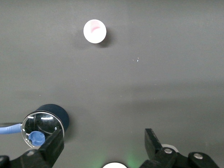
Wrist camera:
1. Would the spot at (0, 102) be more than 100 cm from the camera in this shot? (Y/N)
N
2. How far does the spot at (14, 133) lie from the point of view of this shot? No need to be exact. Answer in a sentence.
The depth at the spot at (14, 133) is 66 cm.
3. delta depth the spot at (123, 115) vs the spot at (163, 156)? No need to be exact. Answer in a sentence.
Depth-wise, the spot at (123, 115) exceeds the spot at (163, 156) by 53 cm.
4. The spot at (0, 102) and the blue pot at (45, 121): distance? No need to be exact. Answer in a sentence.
The spot at (0, 102) and the blue pot at (45, 121) sit about 25 cm from each other.
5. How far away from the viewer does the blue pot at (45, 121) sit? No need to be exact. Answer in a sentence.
Measured from the camera, the blue pot at (45, 121) is 55 cm away.
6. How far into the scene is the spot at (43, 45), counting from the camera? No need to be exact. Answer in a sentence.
Measured from the camera, the spot at (43, 45) is 56 cm away.
